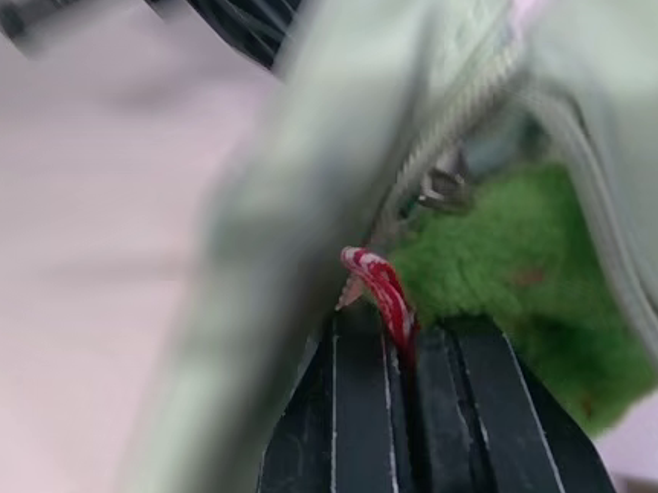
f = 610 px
**Question:** Q: distance between the keychain seen at (530, 278) and the spot at (605, 473) in inches?
**Answer:** It comes to 1.3 in.

**Question:** What's the distance from my viewpoint to the keychain seen at (530, 278) in inches?
**Answer:** Roughly 3.5 in.

**Question:** Find the depth of the spot at (327, 350). Use inches.
**Answer:** I'd estimate 3.0 in.

**Question:** How far back from the lens is the spot at (310, 228) in inches?
**Answer:** The spot at (310, 228) sits about 3.9 in away.

**Question:** Range to the spot at (605, 473) in inches?
**Answer:** 2.5 in from the camera.

